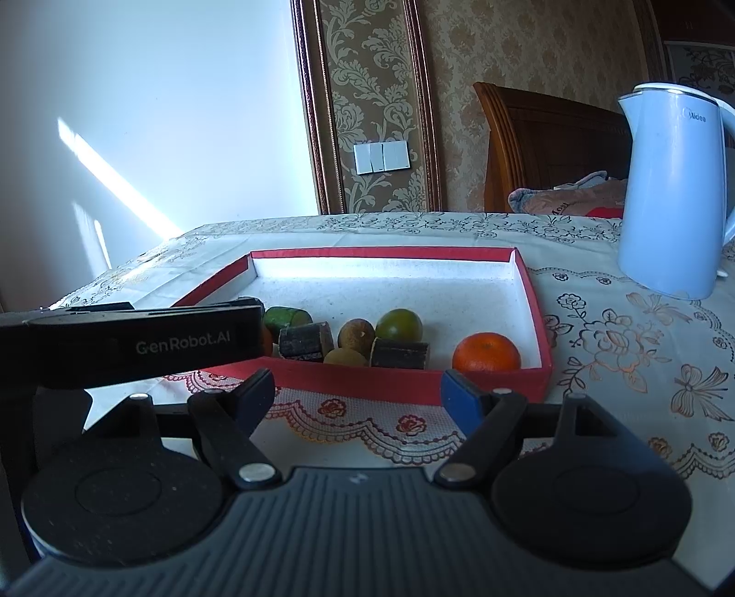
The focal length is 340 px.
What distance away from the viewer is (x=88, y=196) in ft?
2.52

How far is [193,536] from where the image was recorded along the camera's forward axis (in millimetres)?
38

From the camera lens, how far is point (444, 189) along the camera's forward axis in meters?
1.15

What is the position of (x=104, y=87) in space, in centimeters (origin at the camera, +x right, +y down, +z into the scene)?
(-75.5, -61.4, 66.9)

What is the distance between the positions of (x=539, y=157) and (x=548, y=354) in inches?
48.45

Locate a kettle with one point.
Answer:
[671,193]

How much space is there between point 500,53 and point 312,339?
1410 mm

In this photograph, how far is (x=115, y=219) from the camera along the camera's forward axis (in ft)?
2.71

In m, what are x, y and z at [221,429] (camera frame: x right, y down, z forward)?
(-0.031, 0.031, 0.069)

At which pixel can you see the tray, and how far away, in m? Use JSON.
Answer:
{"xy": [414, 374], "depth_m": 0.188}

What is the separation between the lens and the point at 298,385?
22.5 centimetres

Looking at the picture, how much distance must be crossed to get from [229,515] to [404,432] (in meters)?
0.16

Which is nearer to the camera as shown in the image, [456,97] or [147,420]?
[147,420]

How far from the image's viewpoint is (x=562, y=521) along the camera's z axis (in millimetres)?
39

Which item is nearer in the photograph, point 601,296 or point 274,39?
point 601,296

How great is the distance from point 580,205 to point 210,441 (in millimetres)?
1173

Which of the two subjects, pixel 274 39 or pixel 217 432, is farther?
pixel 274 39

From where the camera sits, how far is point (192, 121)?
0.82 m

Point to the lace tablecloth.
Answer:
(620, 358)

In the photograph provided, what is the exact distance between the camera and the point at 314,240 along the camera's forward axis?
0.55m
